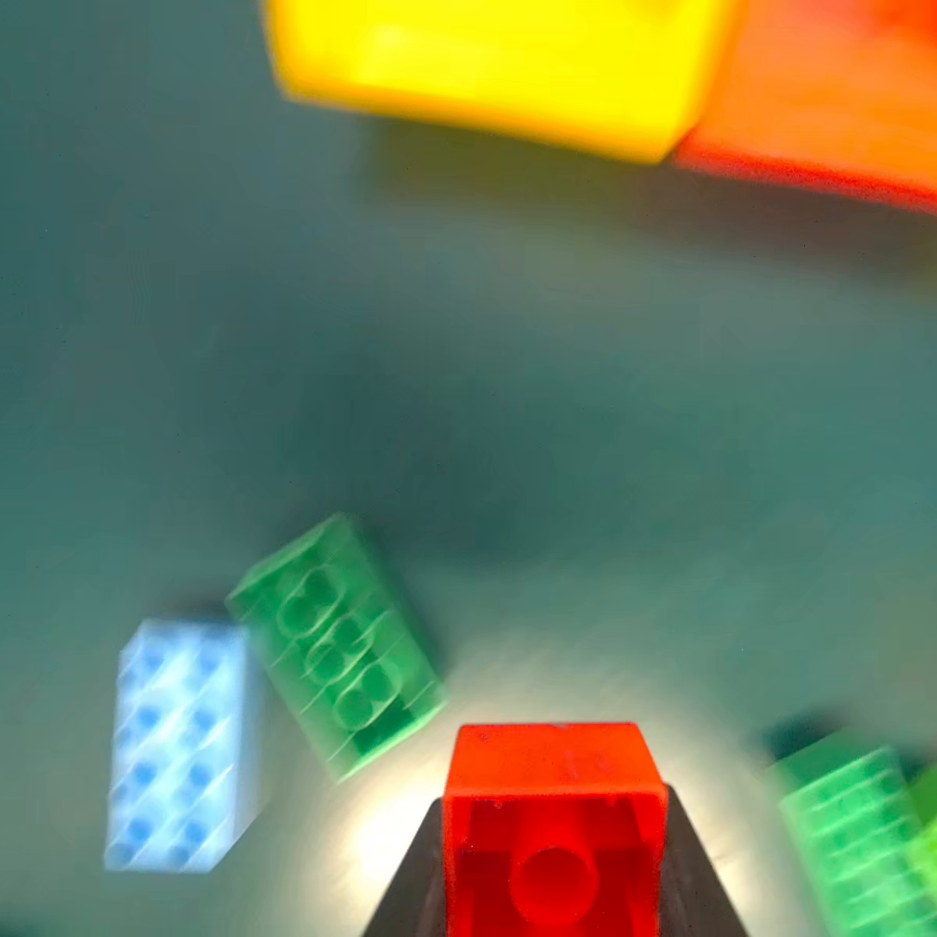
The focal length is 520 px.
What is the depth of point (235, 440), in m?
0.182
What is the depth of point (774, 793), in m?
0.196
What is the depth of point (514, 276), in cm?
18.9
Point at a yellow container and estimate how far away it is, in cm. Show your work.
Position in the image: (573, 73)
Opposite edges: (278, 81), (709, 81)
Span in pixels = 709 - 278 = 431 px
True span ≈ 11.9 cm
Depth = focal length · true span / span in pixels = 520 · 11.9 / 431 = 14.4 cm
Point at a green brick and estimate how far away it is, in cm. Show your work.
Position in the image: (318, 607)
Opposite edges: (278, 552), (400, 739)
Span in pixels = √((400 - 278)² + (739 - 552)²) = 223 px
True span ≈ 6.7 cm
Depth = focal length · true span / span in pixels = 520 · 6.7 / 223 = 15.6 cm
